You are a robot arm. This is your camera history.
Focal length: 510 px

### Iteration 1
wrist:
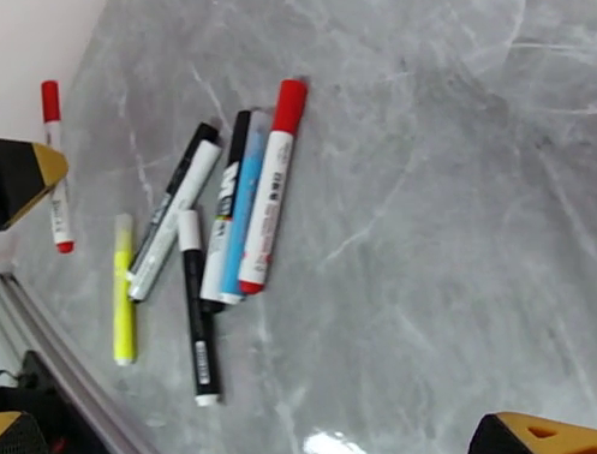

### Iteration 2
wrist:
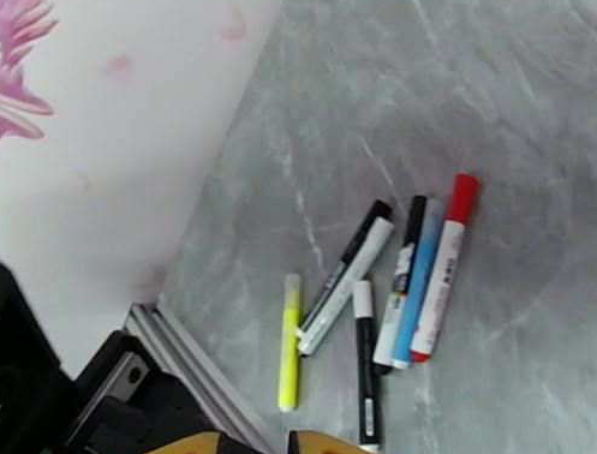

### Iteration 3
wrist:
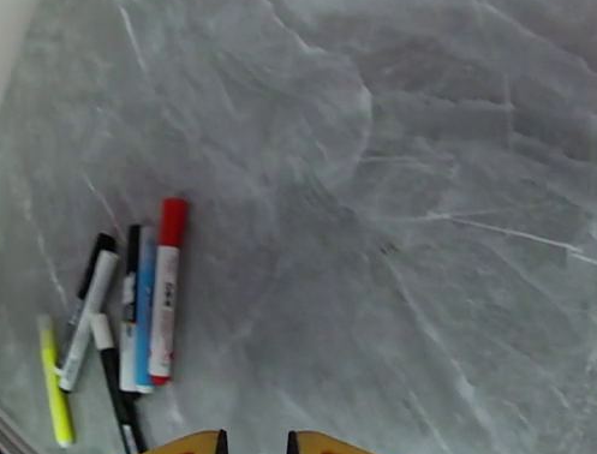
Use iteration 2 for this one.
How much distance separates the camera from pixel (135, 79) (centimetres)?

Roughly 67.0 cm

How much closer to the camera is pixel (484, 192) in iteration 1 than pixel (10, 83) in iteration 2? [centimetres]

32.4 cm


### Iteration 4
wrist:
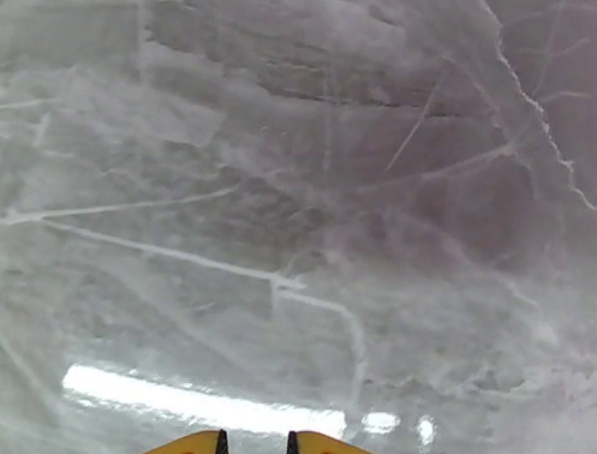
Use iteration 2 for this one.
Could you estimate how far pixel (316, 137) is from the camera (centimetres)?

Roughly 54.7 cm

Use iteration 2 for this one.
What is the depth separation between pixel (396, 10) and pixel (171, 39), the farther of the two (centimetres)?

Roughly 17.4 cm

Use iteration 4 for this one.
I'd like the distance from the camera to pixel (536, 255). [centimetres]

Roughly 13.9 cm

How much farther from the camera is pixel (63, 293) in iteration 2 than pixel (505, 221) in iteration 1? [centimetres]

45.9 cm

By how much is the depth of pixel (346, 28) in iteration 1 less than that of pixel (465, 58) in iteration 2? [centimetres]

8.4 cm

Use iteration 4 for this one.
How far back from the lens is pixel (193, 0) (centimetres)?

Roughly 13.2 cm

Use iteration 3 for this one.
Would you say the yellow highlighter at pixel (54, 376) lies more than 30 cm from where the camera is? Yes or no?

Yes

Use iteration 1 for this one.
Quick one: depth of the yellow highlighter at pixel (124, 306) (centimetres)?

Roughly 40.2 cm

